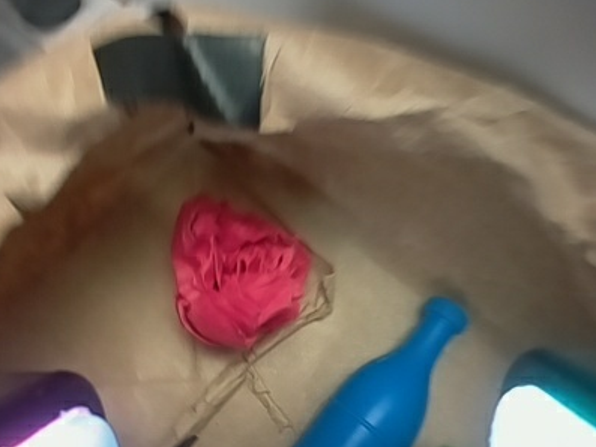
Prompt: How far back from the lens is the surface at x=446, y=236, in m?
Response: 0.190 meters

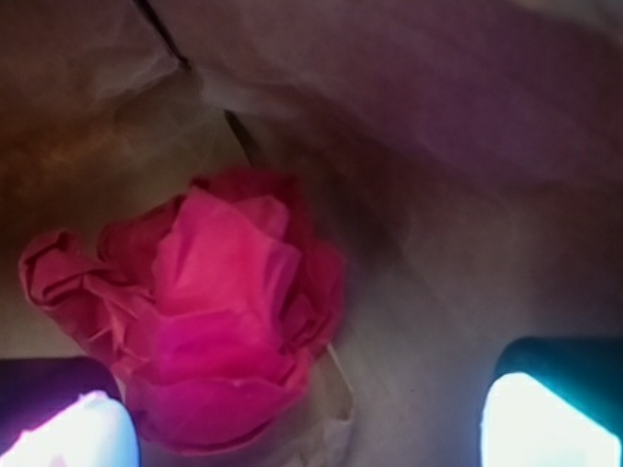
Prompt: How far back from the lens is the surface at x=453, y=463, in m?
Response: 0.096 meters

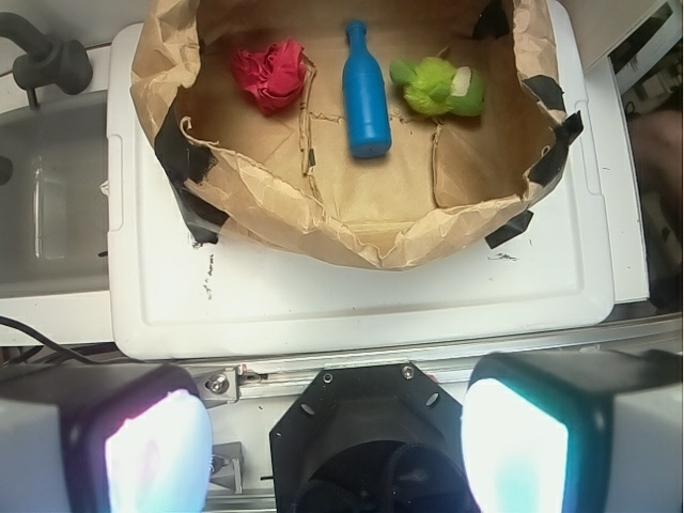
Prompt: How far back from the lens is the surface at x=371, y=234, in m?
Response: 0.278 meters

